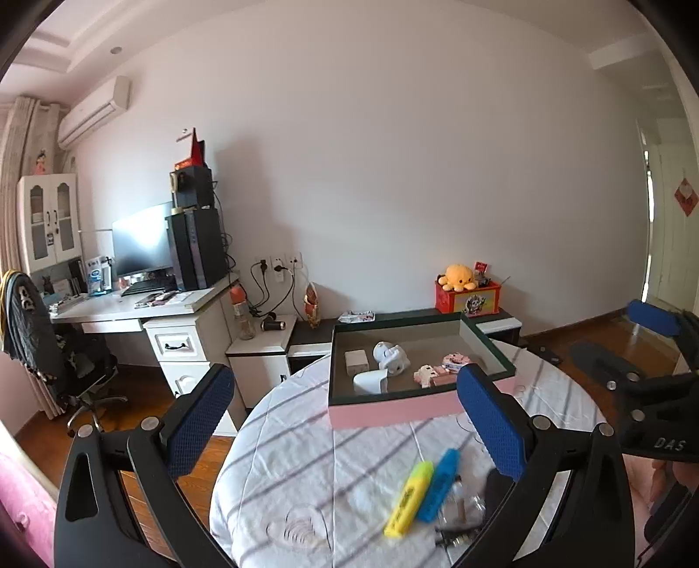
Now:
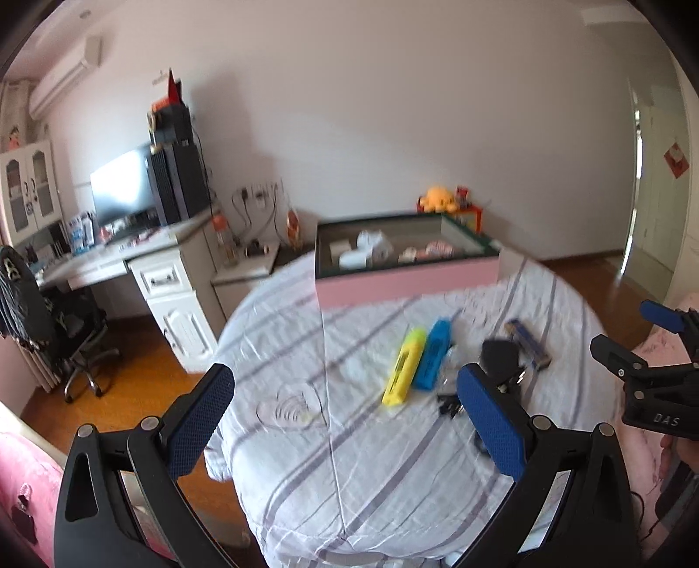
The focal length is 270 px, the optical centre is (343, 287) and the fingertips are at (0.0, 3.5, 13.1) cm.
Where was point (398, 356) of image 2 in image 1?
[404, 491]
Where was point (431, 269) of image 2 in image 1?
[446, 394]
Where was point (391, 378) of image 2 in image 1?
[394, 512]
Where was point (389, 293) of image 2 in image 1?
[402, 417]
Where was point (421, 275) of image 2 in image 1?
[435, 399]
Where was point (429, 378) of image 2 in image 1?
[430, 513]
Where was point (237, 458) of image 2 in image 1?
[246, 564]
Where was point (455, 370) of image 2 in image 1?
[456, 504]
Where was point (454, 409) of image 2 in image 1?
[449, 541]
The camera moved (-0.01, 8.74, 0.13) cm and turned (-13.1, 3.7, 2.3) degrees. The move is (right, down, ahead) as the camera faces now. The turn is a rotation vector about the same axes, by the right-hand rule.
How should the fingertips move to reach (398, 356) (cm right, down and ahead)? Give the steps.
Same point in image 1: (404, 491)
Lens distortion: too large to triangulate
Estimated depth ≈ 27.1 cm
Right of the camera ≈ 5.8 cm
Down from the camera ≈ 7.1 cm
Offset = (right, down, depth) − fingertips = (5.8, 7.1, 27.1) − (0.0, 3.5, 13.1) = (5.8, 3.6, 14.0) cm
If I closed now, would that point be between the fingertips? no
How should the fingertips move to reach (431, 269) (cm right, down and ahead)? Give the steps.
Same point in image 1: (446, 394)
Lens distortion: too large to triangulate
Estimated depth ≈ 35.9 cm
Right of the camera ≈ 12.2 cm
Down from the camera ≈ -2.6 cm
Offset = (right, down, depth) − fingertips = (12.2, -2.6, 35.9) − (0.0, 3.5, 13.1) = (12.2, -6.1, 22.8) cm
If I closed now, would that point be between the fingertips? no
